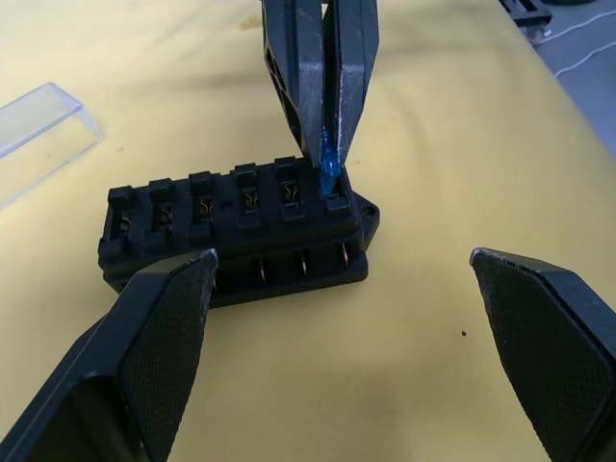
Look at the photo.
(1) What's the camera's distance to the fuse box located at <236, 225>? Tell me briefly.
Solution: The depth is 12.7cm.
(2) What's the camera's distance to point <235, 196>? Tell me briefly.
Solution: The depth is 13.5cm.
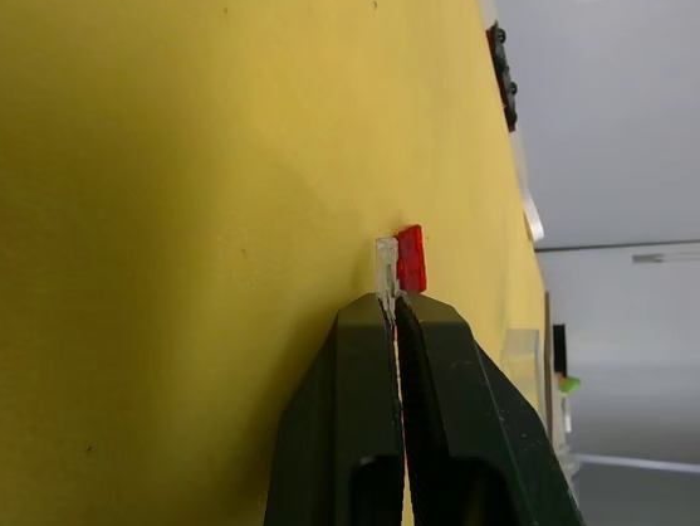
(3) What's the camera's distance to point <69, 39>? Tell me briefly.
Solution: The depth is 5.3cm.
(4) What's the camera's distance to the red fuse located at <411, 258>? Tell me briefly.
Solution: The depth is 12.3cm.
